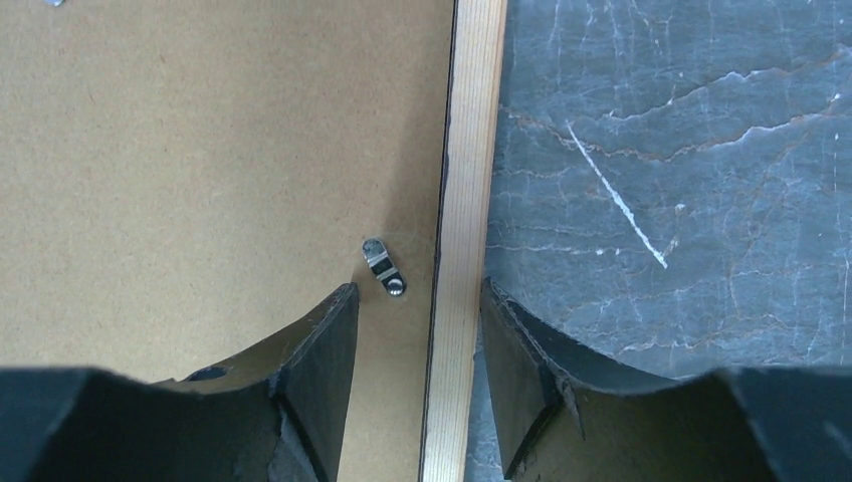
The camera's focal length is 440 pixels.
Could you estimate how far the small metal clip at pixel (377, 256) is from the camera? (Unit: inches) Leave out the unit.

6.2

Need to know: does aligning with the small metal clip at pixel (377, 256) require a leftward move of the jaws?

Yes

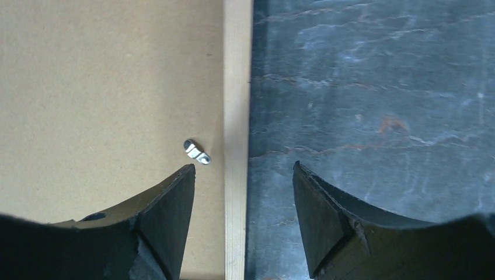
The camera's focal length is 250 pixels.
Could you estimate how far the small metal clip at pixel (198, 154) is from the camera? (Unit: inches) Leave out the unit.

7.1

Need to know: does aligning with the small metal clip at pixel (198, 154) require a leftward move of the jaws?

Yes

